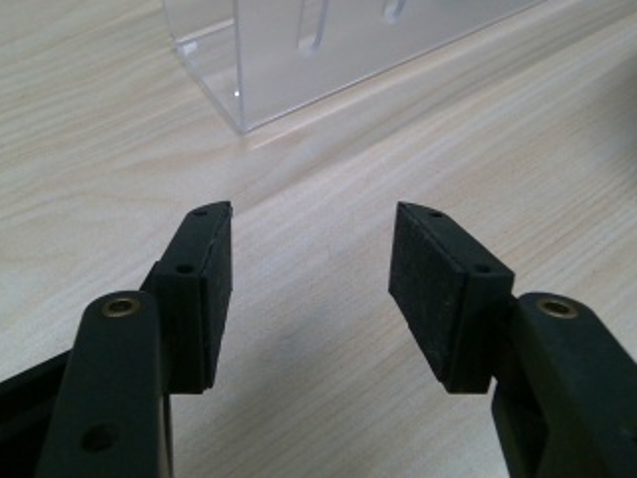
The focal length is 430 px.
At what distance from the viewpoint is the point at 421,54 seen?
0.208 metres

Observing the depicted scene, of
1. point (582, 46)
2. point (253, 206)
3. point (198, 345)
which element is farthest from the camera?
point (582, 46)

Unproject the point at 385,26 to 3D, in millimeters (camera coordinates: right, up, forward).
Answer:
(27, 85, 176)

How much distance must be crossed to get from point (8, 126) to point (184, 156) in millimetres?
75

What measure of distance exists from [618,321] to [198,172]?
156 mm

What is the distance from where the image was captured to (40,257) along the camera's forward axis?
13.9 centimetres

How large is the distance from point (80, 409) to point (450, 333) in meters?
0.061

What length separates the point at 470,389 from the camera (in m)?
0.084

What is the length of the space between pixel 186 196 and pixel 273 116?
50 millimetres

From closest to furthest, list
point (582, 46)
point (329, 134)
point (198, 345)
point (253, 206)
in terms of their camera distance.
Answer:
point (198, 345), point (253, 206), point (329, 134), point (582, 46)

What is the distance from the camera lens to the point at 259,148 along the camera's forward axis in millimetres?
172

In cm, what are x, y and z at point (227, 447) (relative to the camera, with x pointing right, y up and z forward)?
(-2.5, -5.8, 11.8)

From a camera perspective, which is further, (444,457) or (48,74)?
(48,74)

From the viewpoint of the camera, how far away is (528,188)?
6.91 inches

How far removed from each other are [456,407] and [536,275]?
0.185ft

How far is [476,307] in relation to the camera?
3.05 inches

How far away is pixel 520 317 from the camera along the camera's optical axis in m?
0.073

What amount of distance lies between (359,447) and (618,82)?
20.6 centimetres

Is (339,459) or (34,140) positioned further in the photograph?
(34,140)

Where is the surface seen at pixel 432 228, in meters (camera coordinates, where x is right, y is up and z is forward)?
(0.023, 0.002, 0.091)

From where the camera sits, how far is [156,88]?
0.183m

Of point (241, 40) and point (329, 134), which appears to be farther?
point (329, 134)

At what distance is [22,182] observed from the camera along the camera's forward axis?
15.4 centimetres
